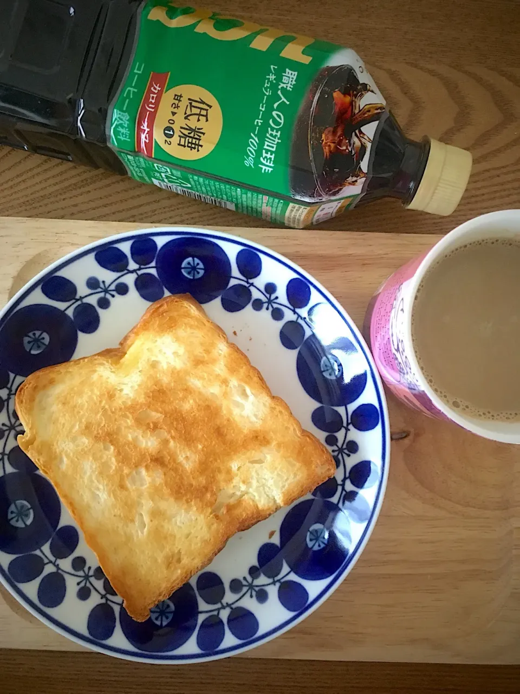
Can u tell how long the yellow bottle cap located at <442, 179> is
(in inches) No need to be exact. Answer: 1 inch end to end.
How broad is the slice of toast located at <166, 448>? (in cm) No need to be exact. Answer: That'd be about 12 centimetres.
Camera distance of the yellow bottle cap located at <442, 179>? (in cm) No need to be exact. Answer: I'd estimate 32 centimetres.
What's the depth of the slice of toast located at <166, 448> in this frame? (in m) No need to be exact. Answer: Estimated at 0.32 metres.
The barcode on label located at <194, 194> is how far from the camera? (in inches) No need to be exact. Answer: Depth: 14 inches.
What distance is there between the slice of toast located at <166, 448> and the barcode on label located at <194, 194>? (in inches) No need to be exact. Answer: ~5 inches
